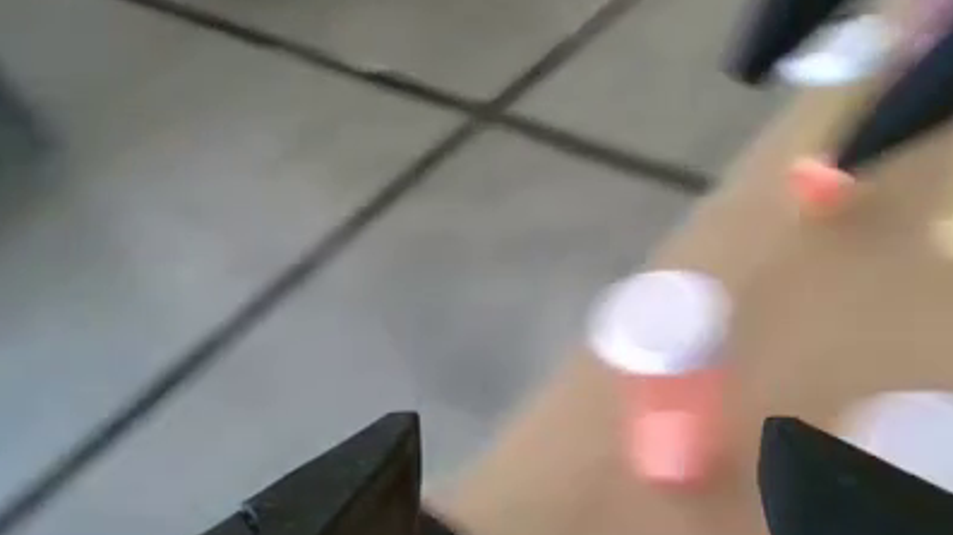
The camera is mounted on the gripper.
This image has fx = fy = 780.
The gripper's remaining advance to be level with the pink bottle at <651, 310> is 83 mm.
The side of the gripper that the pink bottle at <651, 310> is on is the right.
